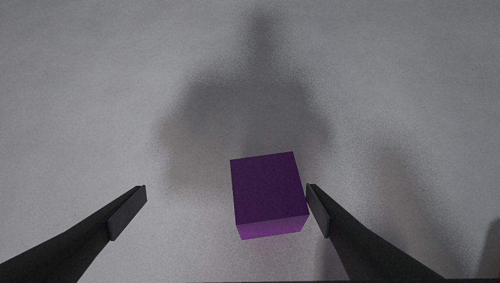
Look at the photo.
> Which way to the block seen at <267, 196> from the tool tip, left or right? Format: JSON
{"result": "right"}
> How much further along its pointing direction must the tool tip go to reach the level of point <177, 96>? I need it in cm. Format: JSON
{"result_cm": 9.3}
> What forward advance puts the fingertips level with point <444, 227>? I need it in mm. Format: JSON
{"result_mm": 8}
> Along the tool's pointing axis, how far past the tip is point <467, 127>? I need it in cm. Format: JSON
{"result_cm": 5.4}
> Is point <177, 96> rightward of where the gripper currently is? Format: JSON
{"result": false}
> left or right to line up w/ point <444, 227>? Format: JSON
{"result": "right"}
